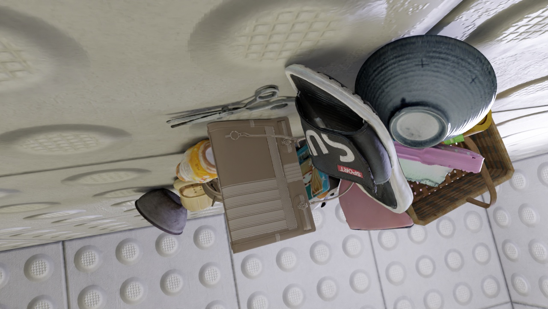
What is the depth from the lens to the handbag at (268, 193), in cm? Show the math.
Opposite edges: (245, 120), (273, 243)
Real size across the line of sight ≈ 17.7 cm
Apparent size = √((273 − 245)² + (243 − 120)²) = 126 px
Focal length ≈ 390 px
Depth = focal length × real size ÷ apparent size = 390 × 17.7 ÷ 126 = 54.8 cm
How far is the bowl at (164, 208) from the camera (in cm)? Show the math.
Opposite edges: (135, 200), (184, 229)
Real size across the line of sight ≈ 14.5 cm
Apparent size = √((184 − 135)² + (229 − 200)²) = 57 px
Depth = focal length × real size ÷ apparent size = 390 × 14.5 ÷ 57 = 99.2 cm
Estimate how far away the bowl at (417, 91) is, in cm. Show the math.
Opposite edges: (355, 91), (496, 91)
Real size across the line of sight ≈ 14.1 cm
Apparent size = 496 − 355 = 141 px
Depth = focal length × real size ÷ apparent size = 390 × 14.1 ÷ 141 = 39.0 cm
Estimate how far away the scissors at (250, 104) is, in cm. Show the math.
Opposite edges: (166, 121), (293, 98)
Real size across the line of sight ≈ 15.9 cm
Apparent size = √((293 − 166)² + (121 − 98)²) = 129 px
Depth = focal length × real size ÷ apparent size = 390 × 15.9 ÷ 129 = 48.1 cm
